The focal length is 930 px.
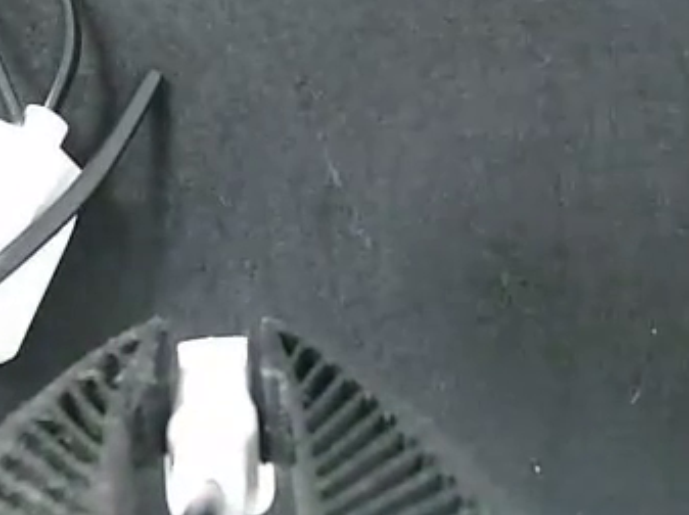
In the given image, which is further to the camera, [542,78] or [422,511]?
[542,78]

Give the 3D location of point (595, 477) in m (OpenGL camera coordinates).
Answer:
(0.055, -0.048, -0.212)

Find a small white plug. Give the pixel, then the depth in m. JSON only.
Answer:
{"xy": [211, 430], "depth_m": 0.118}

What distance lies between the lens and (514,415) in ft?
0.70

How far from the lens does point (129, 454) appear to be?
0.338 feet

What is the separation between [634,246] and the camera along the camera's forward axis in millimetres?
222

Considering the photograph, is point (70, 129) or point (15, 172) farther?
point (70, 129)

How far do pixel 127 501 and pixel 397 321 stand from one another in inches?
4.90

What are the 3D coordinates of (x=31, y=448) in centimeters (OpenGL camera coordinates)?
(-3.4, -2.1, -10.0)

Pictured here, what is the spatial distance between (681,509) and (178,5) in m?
0.17

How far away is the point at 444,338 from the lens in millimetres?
216

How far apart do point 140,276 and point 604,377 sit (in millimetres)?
109

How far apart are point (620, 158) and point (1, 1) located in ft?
0.51

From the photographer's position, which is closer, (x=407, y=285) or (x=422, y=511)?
(x=422, y=511)

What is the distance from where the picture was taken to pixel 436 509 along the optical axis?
0.09 metres

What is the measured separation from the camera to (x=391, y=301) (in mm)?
217

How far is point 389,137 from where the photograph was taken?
0.22 m

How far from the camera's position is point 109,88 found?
0.733 feet
